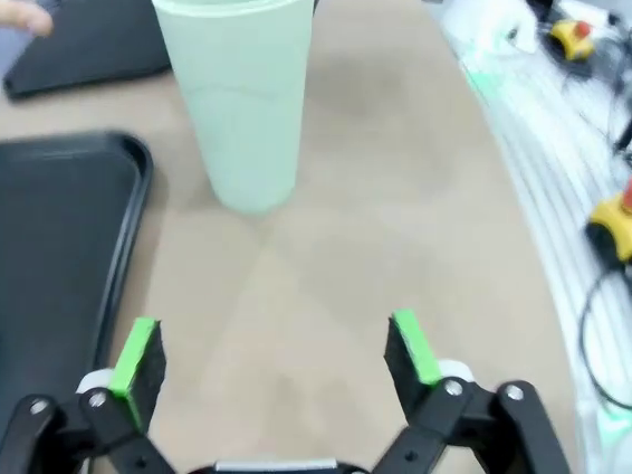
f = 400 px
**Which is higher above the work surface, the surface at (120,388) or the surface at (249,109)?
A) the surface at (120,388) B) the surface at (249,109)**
A

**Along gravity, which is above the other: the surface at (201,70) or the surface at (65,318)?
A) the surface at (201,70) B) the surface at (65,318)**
A

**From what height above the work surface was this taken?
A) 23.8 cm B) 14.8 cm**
A

